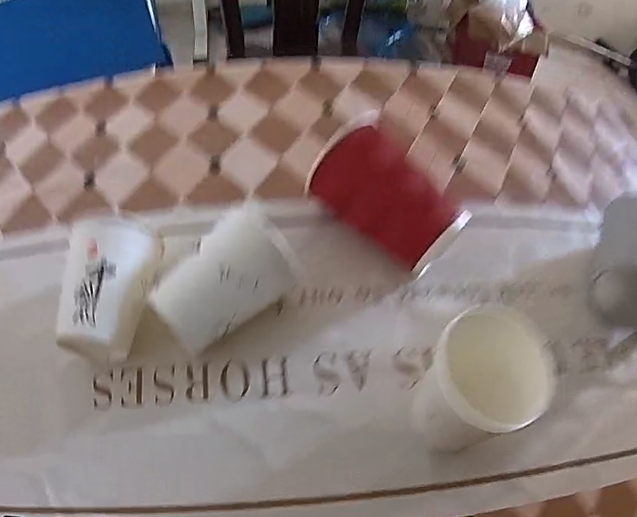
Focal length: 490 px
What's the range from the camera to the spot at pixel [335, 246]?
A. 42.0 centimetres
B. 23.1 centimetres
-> A
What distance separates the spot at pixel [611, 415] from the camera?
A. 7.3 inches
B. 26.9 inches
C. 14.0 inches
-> C
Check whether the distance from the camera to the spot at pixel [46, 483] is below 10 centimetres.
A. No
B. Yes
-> A
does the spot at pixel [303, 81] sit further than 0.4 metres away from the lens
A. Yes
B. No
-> A
